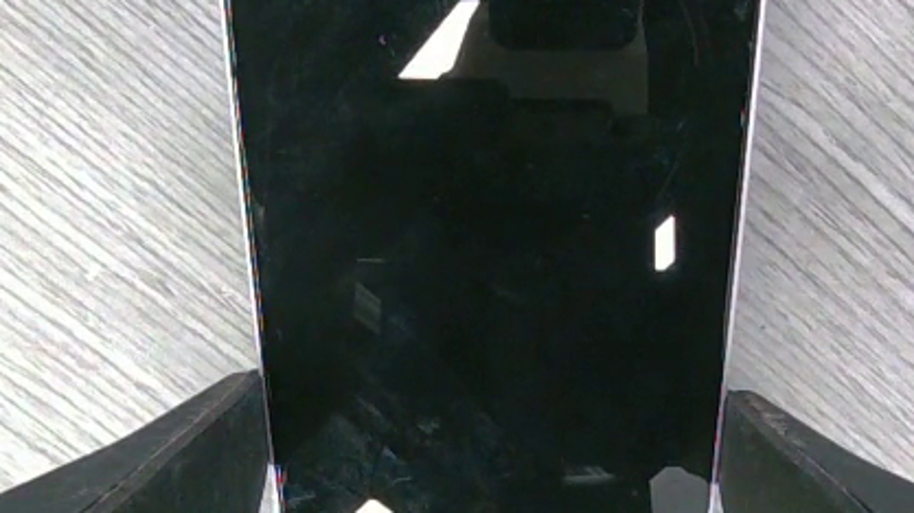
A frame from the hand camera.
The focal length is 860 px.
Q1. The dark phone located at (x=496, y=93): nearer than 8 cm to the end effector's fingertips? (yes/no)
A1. yes

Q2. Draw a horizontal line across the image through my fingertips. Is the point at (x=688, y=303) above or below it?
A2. above

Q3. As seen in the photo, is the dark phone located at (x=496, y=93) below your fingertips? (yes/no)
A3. no

